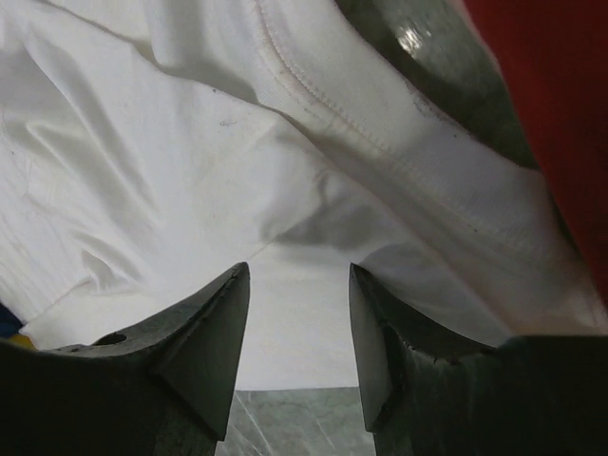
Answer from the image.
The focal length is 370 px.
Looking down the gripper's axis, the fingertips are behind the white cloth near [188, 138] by 47 mm.
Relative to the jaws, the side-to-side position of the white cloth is 47 mm to the left.
